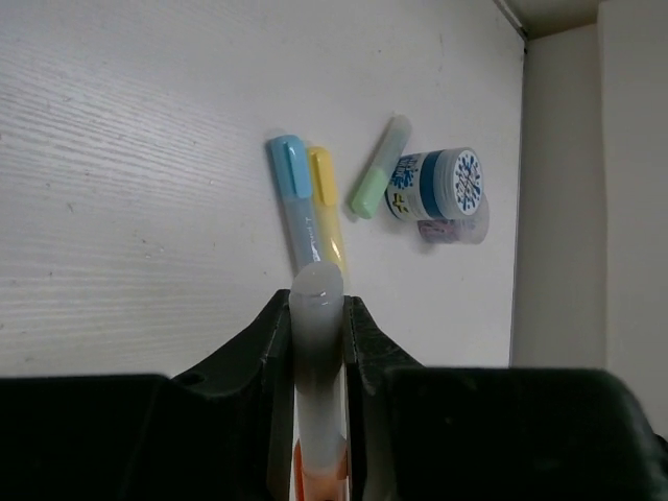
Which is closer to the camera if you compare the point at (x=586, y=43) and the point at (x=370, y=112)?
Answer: The point at (x=370, y=112)
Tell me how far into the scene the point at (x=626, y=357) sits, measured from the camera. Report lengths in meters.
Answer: Approx. 0.597 m
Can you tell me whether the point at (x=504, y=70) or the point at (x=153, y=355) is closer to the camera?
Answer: The point at (x=153, y=355)
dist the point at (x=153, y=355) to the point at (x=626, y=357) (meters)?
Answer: Approx. 0.653 m
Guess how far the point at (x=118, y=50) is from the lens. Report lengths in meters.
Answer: Approx. 0.215 m
